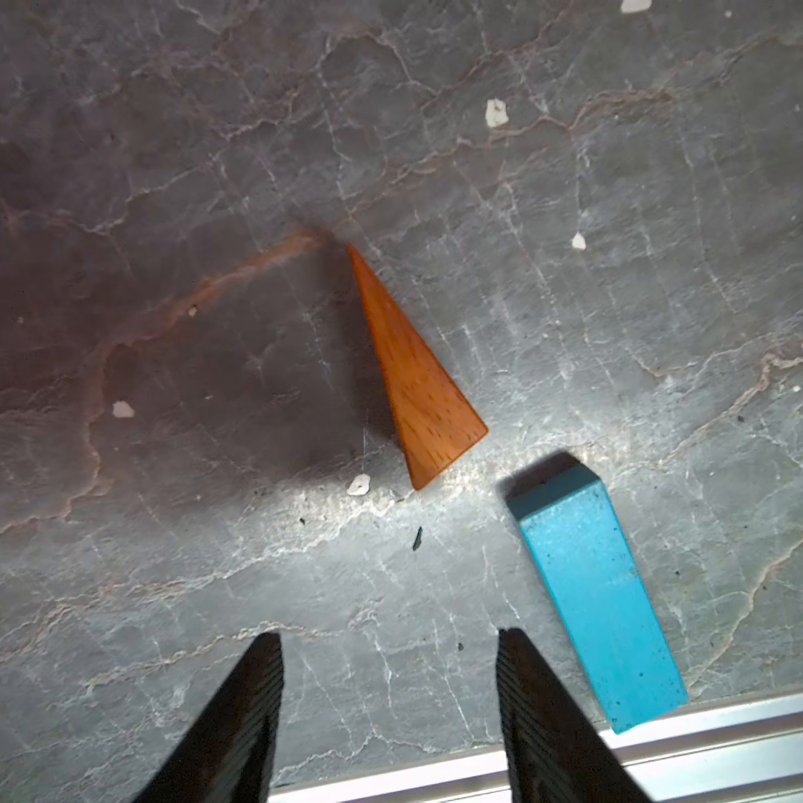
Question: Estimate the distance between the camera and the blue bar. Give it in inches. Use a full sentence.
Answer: In camera coordinates, the blue bar has a depth of 5.9 in.

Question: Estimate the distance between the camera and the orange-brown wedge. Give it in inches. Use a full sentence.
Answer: In camera coordinates, the orange-brown wedge has a depth of 4.6 in.

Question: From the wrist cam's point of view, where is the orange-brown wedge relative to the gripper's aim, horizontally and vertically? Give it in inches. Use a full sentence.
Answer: Depth aside, aligning with the orange-brown wedge needs a move of 0.2 in to the right and 1.6 in up.

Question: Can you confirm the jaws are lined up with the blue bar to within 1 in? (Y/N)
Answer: N.

